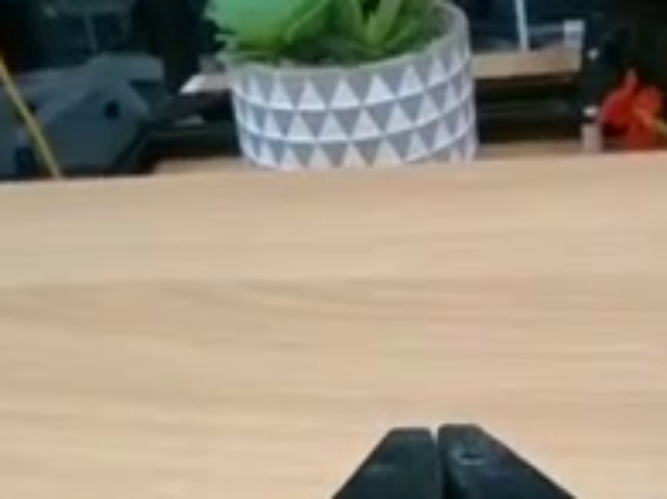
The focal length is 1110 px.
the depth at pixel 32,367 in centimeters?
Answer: 30 cm
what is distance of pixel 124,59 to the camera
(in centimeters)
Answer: 327 cm
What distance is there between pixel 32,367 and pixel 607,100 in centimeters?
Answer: 49 cm
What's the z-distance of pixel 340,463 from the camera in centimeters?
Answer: 25 cm
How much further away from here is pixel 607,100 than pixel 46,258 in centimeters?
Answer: 34 cm
